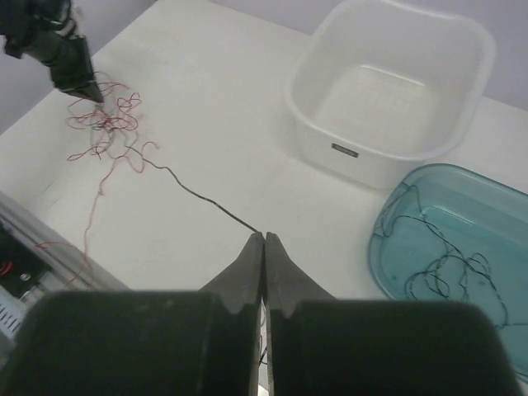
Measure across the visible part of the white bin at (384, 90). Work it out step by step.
Physical size ≈ 28.6 cm
Edges: (304, 56), (469, 122)
Size in the image = sqrt((469 - 304)^2 + (122 - 56)^2) = 178 px
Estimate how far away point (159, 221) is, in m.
0.597
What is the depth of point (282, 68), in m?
0.749
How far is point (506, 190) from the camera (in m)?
0.492
